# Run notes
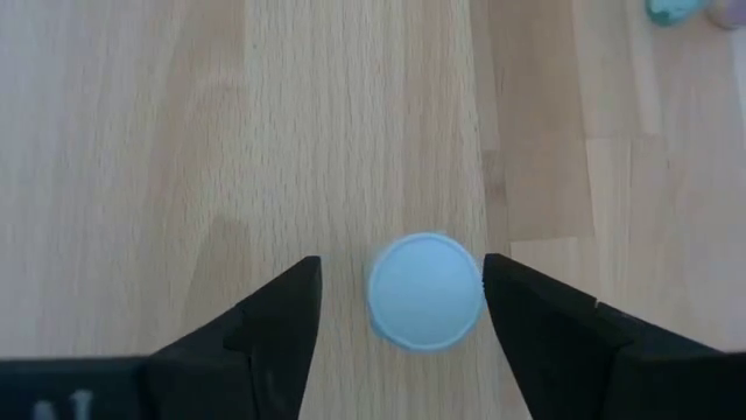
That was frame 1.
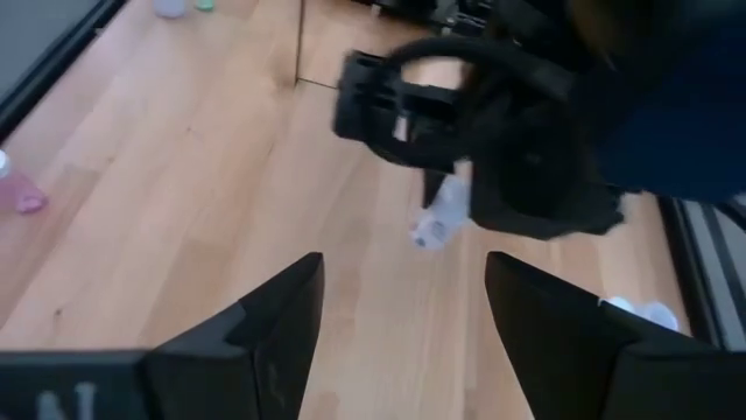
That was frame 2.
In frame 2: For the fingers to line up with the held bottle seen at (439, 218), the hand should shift 4 cm to the right.
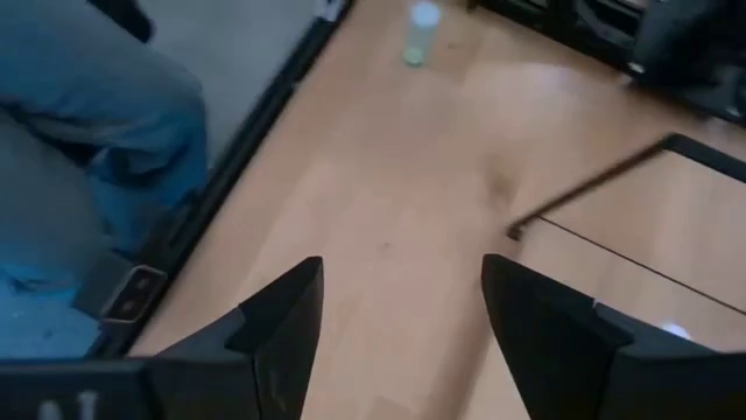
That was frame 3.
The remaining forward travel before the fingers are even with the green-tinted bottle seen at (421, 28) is 28 cm.
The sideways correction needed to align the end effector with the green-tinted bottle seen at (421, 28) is 3 cm to the right.
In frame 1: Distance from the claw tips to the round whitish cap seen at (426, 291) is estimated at 3 cm.
